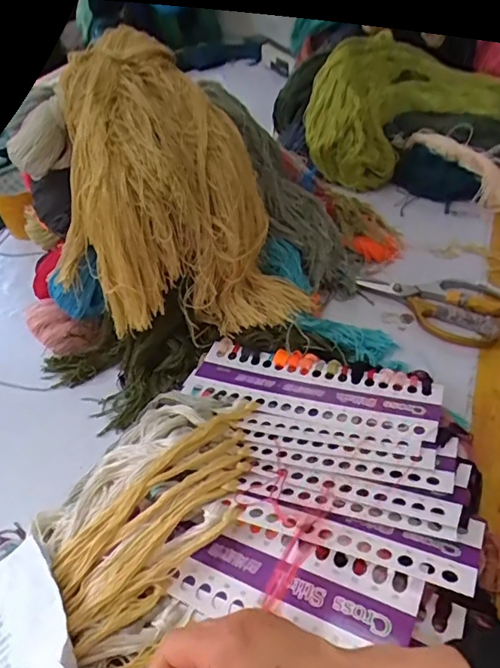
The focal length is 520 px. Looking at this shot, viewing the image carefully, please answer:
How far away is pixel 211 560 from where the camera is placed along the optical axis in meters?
0.378

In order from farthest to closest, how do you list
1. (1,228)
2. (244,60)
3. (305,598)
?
(244,60) → (1,228) → (305,598)

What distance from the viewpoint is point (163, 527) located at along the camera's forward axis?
38.2cm

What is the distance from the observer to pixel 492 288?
2.148 feet

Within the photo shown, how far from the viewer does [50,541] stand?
0.420 meters

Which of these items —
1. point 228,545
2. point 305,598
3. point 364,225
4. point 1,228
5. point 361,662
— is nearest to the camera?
point 361,662

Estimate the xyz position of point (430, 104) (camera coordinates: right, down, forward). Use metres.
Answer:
(0.347, -0.441, 0.996)

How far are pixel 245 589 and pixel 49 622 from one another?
13.2 centimetres

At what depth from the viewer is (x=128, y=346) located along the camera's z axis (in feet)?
1.938

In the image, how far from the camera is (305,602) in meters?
0.342

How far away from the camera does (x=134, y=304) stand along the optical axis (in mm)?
542

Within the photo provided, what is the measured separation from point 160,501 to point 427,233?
68.0 cm

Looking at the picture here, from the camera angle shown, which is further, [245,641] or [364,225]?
[364,225]

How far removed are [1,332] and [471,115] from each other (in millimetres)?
923

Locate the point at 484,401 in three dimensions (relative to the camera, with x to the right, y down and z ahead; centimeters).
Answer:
(23.9, 6.9, 52.7)

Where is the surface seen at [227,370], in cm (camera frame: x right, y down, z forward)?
(-2.5, 3.9, 55.3)

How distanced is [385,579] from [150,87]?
1.653 feet

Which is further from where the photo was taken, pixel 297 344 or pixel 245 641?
pixel 297 344

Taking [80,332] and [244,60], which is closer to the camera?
[80,332]

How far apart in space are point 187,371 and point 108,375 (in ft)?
0.308

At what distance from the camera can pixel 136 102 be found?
518 mm

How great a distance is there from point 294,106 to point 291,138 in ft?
0.174

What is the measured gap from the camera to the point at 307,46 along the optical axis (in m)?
1.164
